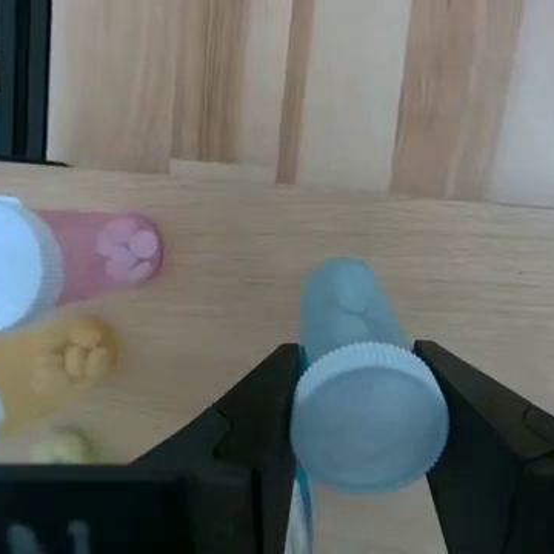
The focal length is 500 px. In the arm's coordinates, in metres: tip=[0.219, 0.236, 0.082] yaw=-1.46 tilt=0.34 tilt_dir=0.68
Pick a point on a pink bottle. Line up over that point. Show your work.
Pink bottle: at (17, 260)
Spot straight below the gripper: (355, 366)
Gap right in the picture ≈ -0.063 m
Gap up in the picture ≈ 0.024 m
Picture right, in the arm's axes = (cos(yaw), sin(yaw)) = (cos(-1.46), sin(-1.46)) = (0.111, -0.994)
Picture up, in the arm's axes = (-sin(yaw), cos(yaw)) = (0.994, 0.111)
Move = gap right · picture right + gap up · picture up = -0.063 · (0.111, -0.994) + 0.024 · (0.994, 0.111) = (0.017, 0.065) m
Goal = tip + move = (0.219, 0.236) + (0.017, 0.065) = (0.236, 0.301) m
Length of the move = √(0.017² + 0.065²) = 0.067 m
Lined up before the move (within 0.02 m)? 0.067 ≥ 0.02, so no
